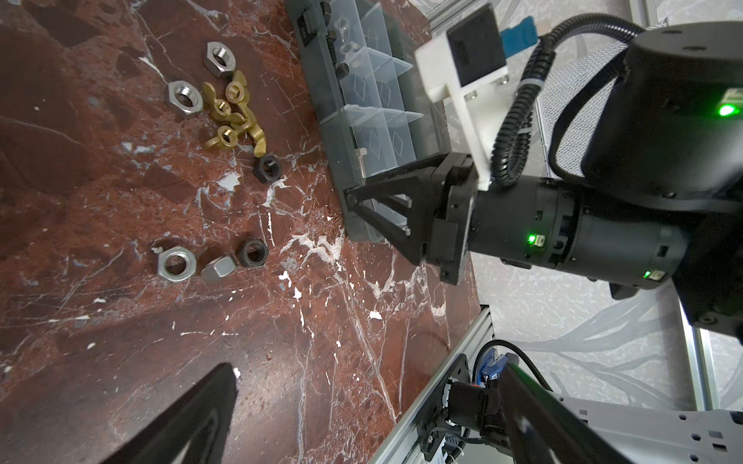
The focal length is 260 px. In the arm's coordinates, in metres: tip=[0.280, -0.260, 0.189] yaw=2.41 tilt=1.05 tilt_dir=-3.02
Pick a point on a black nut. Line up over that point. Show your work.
Black nut: pixel (254, 250)
Spot straight below the gripper: (197, 339)
Error right in the picture ≈ 0.036 m
Error up in the picture ≈ 0.070 m
Picture right, in the arm's axes = (cos(yaw), sin(yaw)) = (cos(2.41), sin(2.41)) = (-0.744, 0.668)
Picture up, in the arm's axes = (-sin(yaw), cos(yaw)) = (-0.668, -0.744)
Move = error right × picture right + error up × picture up = 0.036 × (-0.744, 0.668) + 0.070 × (-0.668, -0.744) = (-0.074, -0.028) m
Target = tip + move = (0.280, -0.260) + (-0.074, -0.028) = (0.206, -0.288) m
Distance to move = √((-0.074)² + (-0.028)²) = 0.079 m
Already lined up (within 0.02 m)? 0.079 ≥ 0.02, so no
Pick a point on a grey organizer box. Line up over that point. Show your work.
Grey organizer box: pixel (375, 111)
Spot straight below the gripper: (197, 339)
Error right in the picture ≈ 0.148 m
Error up in the picture ≈ 0.247 m
Picture right, in the arm's axes = (cos(yaw), sin(yaw)) = (cos(2.41), sin(2.41)) = (-0.744, 0.668)
Picture up, in the arm's axes = (-sin(yaw), cos(yaw)) = (-0.668, -0.744)
Move = error right × picture right + error up × picture up = 0.148 × (-0.744, 0.668) + 0.247 × (-0.668, -0.744) = (-0.275, -0.085) m
Target = tip + move = (0.280, -0.260) + (-0.275, -0.085) = (0.005, -0.345) m
Distance to move = √((-0.275)² + (-0.085)²) = 0.288 m
Already lined up (within 0.02 m)? 0.288 ≥ 0.02, so no
